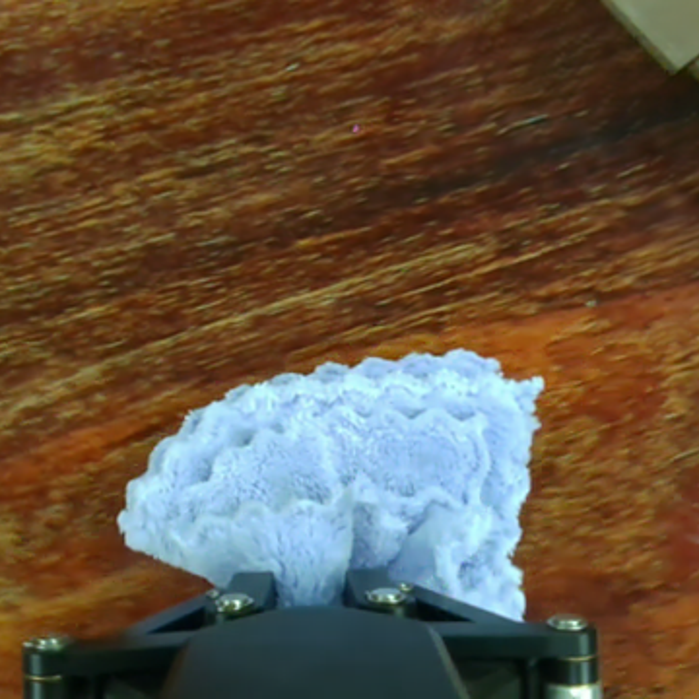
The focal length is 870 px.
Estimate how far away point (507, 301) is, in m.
0.288
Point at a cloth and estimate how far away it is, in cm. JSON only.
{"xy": [344, 468], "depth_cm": 19.0}
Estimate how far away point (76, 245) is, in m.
0.284
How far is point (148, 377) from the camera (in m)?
0.285
